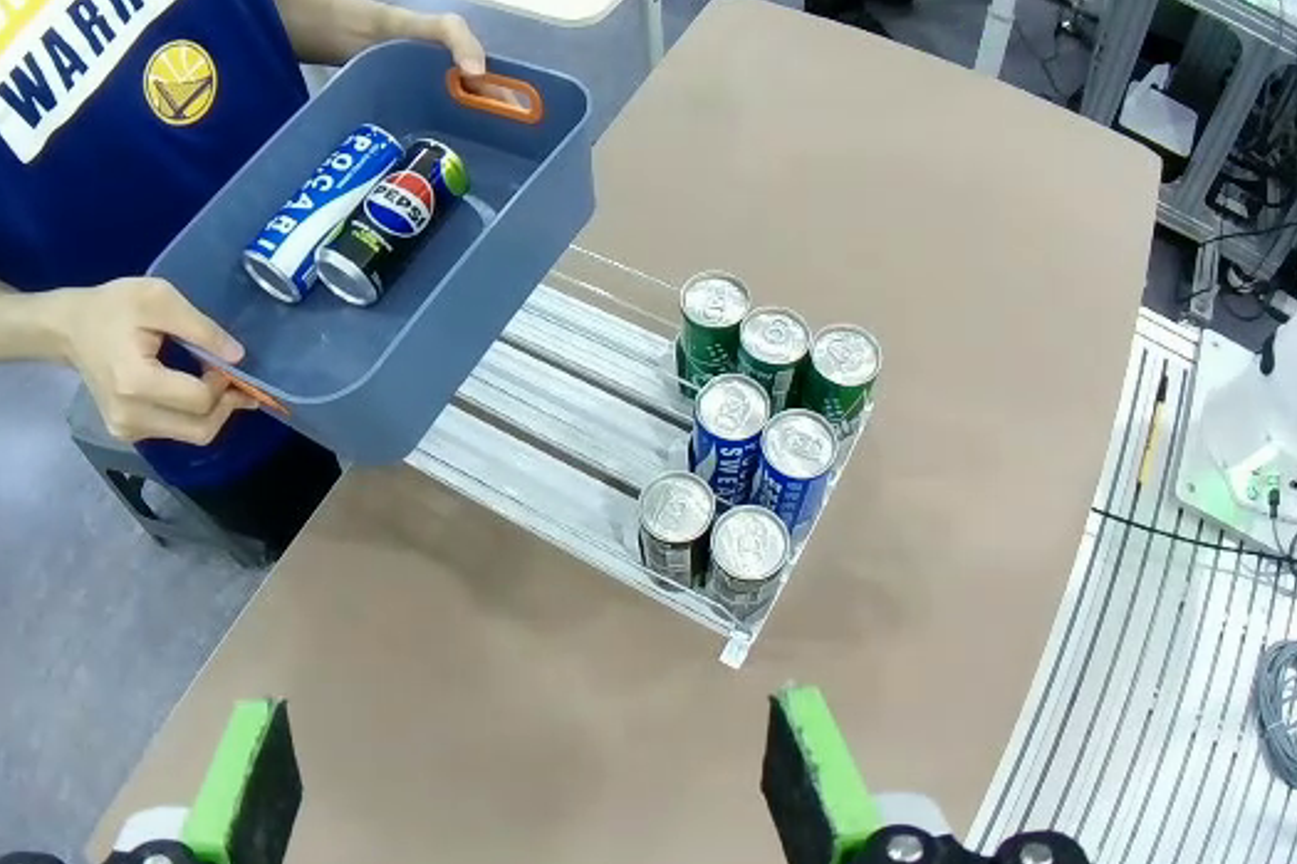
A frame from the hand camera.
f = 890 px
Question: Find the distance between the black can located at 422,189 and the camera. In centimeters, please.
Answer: approximately 57.2 cm

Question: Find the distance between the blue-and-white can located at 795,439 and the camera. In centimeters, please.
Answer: approximately 57.7 cm

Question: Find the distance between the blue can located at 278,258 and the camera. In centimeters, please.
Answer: approximately 56.5 cm

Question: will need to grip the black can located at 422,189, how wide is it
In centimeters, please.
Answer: approximately 4.7 cm

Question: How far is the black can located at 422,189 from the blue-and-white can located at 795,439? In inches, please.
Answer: approximately 11.7 in

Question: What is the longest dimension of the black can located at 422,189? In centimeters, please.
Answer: approximately 12.5 cm

